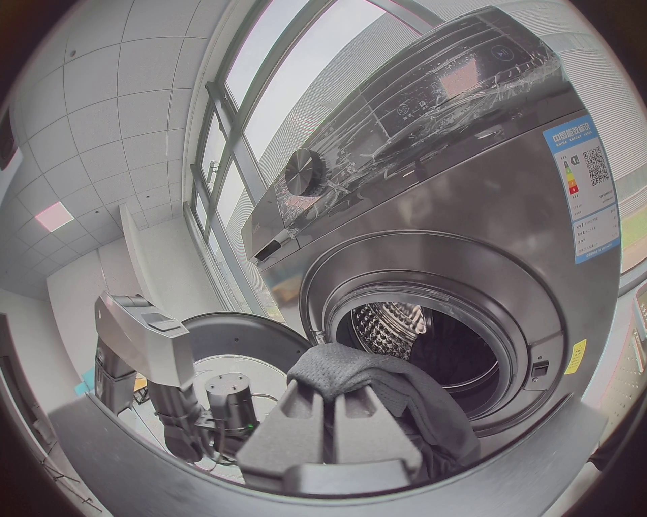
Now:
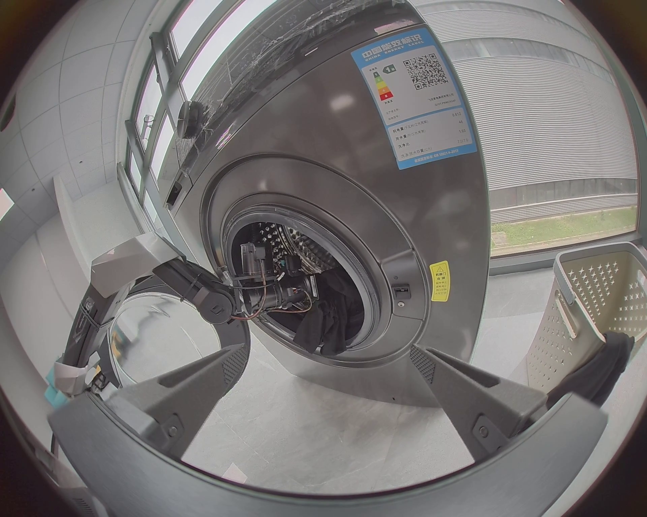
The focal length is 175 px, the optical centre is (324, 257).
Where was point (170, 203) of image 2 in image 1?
[258, 258]
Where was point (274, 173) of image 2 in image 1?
[437, 254]
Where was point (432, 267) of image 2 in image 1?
[575, 345]
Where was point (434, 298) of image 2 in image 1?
[566, 371]
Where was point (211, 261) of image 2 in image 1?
[304, 323]
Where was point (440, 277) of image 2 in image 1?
[577, 353]
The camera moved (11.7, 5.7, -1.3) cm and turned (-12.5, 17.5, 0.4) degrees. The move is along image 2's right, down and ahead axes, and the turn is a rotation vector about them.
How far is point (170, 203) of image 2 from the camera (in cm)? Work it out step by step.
Match in image 1: (258, 258)
Lens distortion: too large to triangulate
Depth ≈ 33.0 cm
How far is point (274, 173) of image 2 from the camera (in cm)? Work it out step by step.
Match in image 1: (437, 254)
Lens distortion: too large to triangulate
Depth ≈ 18.7 cm
